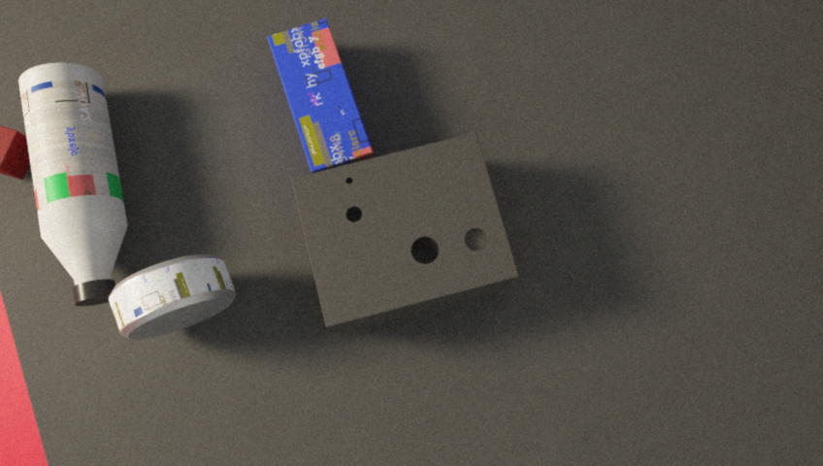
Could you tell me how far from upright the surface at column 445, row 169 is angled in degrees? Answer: ~90 deg
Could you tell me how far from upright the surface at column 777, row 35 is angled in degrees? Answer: ~90 deg
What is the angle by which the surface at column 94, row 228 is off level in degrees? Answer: ~44 deg
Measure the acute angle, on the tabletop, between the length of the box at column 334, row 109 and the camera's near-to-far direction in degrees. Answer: ~19 deg
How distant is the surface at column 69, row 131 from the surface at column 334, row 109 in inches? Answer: ~8 in
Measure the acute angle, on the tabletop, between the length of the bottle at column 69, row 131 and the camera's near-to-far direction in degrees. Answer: ~14 deg
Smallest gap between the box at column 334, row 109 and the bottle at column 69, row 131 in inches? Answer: ~6 in
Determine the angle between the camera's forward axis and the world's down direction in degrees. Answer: ~12 deg
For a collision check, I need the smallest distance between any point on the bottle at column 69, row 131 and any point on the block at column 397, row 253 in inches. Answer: ~5 in
